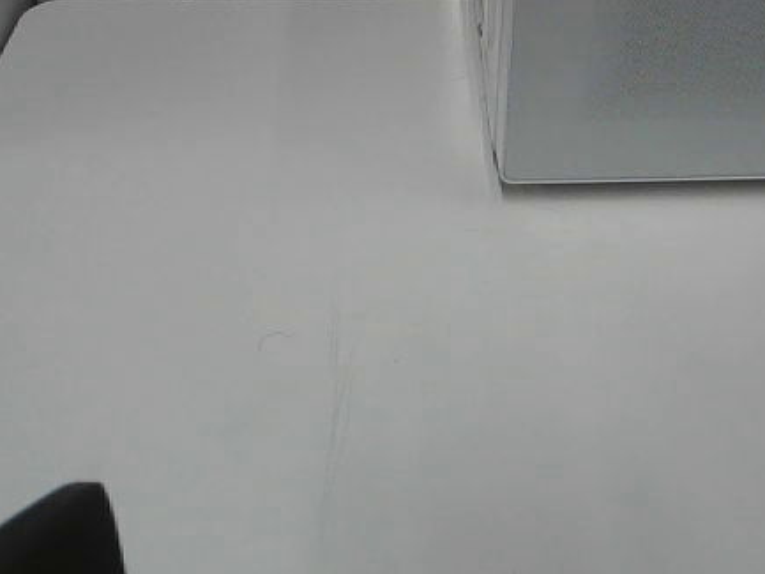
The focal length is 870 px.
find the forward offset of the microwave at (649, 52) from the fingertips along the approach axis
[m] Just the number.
0.380
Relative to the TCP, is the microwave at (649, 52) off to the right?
Yes.
